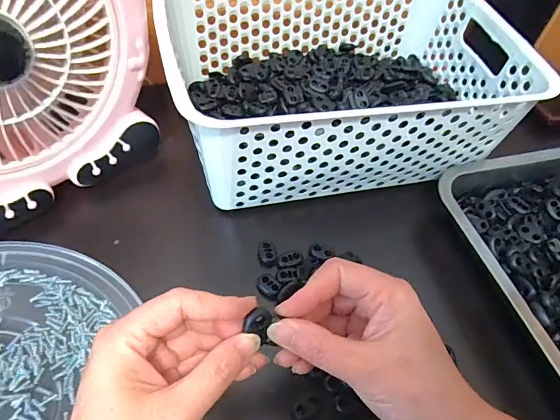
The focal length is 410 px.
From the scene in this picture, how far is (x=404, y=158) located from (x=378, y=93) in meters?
0.106

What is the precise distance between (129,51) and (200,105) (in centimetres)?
8.9

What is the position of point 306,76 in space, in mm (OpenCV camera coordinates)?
(28, -139, 437)

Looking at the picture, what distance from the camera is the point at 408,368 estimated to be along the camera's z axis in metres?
0.200

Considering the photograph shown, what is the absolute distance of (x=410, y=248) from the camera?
0.402 m

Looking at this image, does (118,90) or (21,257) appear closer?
(21,257)

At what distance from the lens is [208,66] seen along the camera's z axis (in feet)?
1.547

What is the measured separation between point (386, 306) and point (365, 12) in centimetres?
38.8

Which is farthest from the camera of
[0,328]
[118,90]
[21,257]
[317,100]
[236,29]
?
[236,29]

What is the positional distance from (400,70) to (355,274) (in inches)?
12.68

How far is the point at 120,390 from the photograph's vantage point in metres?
0.177

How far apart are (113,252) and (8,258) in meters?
0.090

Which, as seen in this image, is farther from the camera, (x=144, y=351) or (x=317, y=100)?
(x=317, y=100)

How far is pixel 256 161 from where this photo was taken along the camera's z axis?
1.052 feet

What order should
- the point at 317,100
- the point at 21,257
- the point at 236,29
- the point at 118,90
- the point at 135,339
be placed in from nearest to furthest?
the point at 135,339 → the point at 21,257 → the point at 118,90 → the point at 317,100 → the point at 236,29

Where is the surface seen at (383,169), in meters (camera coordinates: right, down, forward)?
(0.093, -0.035, 0.371)

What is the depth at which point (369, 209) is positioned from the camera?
0.423 m

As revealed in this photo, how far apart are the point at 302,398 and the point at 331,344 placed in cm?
9.0

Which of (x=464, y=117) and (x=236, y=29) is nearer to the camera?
(x=464, y=117)

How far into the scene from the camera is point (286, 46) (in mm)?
482

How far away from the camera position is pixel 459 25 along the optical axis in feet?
1.513

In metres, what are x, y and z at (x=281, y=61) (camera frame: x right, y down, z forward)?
(0.002, -0.162, 0.457)

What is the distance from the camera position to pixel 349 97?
41.2cm
